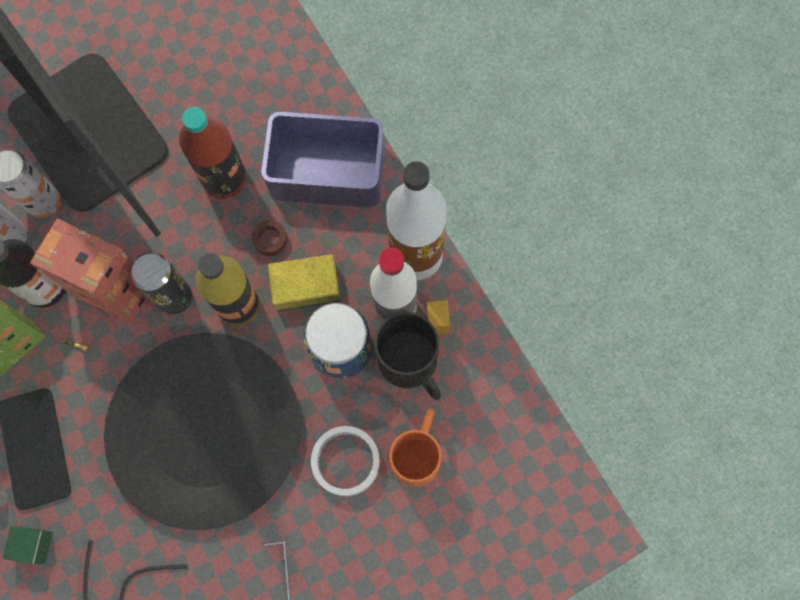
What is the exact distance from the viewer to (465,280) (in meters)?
1.357

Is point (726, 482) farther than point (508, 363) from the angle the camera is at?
Yes

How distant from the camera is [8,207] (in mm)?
1398

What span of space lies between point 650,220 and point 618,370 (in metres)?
0.355

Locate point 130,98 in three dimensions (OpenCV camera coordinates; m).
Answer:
(-0.408, -0.305, 1.431)

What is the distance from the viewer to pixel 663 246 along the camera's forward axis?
2.107 meters

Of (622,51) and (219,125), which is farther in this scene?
(622,51)

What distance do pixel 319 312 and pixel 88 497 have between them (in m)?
0.407

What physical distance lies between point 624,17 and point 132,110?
4.321ft

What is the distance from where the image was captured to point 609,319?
6.774 feet

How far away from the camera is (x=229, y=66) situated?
1453 mm

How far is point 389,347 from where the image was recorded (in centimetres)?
132.8

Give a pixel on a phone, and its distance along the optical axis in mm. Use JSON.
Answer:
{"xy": [34, 449], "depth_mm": 1295}

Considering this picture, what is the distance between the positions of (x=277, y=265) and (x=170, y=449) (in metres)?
0.293

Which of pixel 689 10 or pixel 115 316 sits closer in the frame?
pixel 115 316

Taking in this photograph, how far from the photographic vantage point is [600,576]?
1246mm

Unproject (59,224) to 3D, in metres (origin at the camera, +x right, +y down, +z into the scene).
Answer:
(-0.437, -0.097, 1.212)

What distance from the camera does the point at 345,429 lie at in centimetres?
127.9
